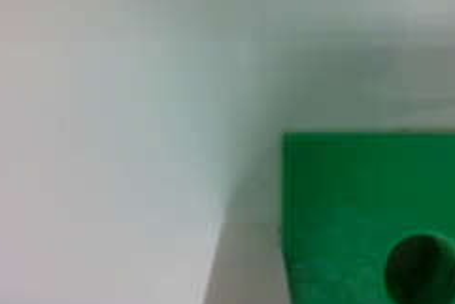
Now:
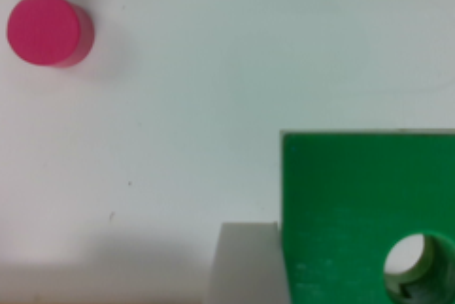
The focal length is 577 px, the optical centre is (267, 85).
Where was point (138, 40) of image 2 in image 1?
out of view
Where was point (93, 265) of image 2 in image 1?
out of view
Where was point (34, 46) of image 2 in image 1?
out of view
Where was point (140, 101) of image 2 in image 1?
[4, 53]
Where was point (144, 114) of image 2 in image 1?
[11, 80]
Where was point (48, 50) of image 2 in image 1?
out of view
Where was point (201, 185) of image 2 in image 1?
[124, 225]
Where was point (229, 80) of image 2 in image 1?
[184, 14]
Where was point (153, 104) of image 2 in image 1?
[31, 61]
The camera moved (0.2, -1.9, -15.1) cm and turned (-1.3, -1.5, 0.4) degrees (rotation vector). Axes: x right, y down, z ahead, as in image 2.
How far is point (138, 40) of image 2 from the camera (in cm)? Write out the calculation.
Same point in image 1: out of view, so can't triangulate
Estimated depth ≈ 30.5 cm
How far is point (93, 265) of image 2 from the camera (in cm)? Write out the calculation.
Same point in image 1: out of view, so can't triangulate
Estimated depth ≈ 30.4 cm
